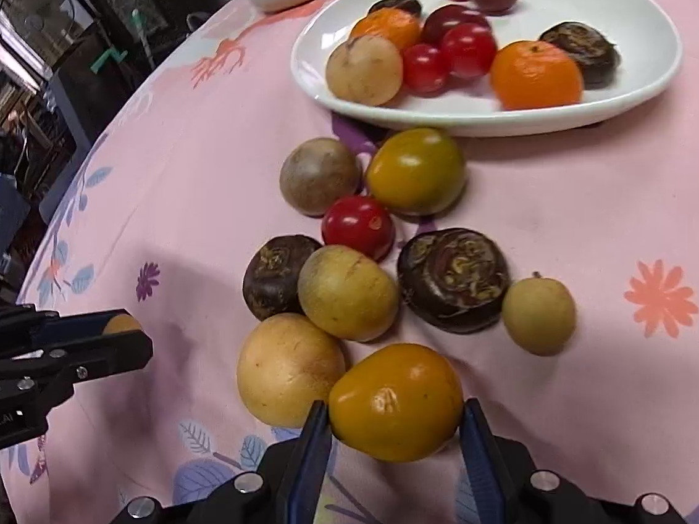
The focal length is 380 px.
If the camera pans steadily, which direction, right or left, keeps the orange fruit at <531, 74> in view the longest?
Answer:
right
Setting something down next to the yellow-orange tomato at <394, 408> but not between the yellow-orange tomato at <394, 408> and the orange fruit at <531, 74>, which side of the yellow-orange tomato at <394, 408> should it go, right or left?
Answer:
left
